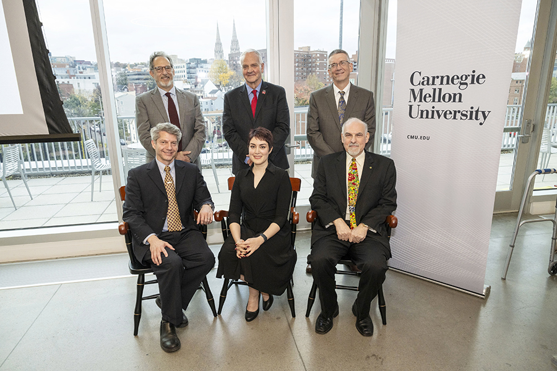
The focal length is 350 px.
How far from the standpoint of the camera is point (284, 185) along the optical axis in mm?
2604

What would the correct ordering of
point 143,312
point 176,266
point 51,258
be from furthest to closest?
point 51,258 > point 143,312 > point 176,266

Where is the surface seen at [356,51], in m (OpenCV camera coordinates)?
(0.87, -1.49, 3.86)

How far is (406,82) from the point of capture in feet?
9.54

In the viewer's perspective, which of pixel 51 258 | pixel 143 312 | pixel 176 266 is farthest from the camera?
pixel 51 258

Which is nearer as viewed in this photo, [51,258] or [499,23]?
[499,23]

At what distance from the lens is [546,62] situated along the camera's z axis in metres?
4.03

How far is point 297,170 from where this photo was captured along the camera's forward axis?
4.16 metres

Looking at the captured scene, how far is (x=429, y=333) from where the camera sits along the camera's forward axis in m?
2.40

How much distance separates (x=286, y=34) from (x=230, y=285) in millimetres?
2585

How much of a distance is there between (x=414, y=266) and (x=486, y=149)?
3.88ft

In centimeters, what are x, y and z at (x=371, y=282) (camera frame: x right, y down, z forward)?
(62, 65, 232)

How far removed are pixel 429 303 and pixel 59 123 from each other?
3.48 metres

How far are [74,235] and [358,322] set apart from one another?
9.77 feet

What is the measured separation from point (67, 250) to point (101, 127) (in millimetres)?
1339

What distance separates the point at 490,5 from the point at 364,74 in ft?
5.19

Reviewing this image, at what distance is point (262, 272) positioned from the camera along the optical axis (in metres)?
2.45

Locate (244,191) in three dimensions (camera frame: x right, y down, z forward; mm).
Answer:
(-261, 49, 2631)

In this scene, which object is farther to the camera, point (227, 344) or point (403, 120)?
point (403, 120)

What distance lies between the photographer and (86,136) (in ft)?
12.1

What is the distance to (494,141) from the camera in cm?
251

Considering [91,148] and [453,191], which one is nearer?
[453,191]

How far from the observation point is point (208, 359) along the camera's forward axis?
2201 millimetres
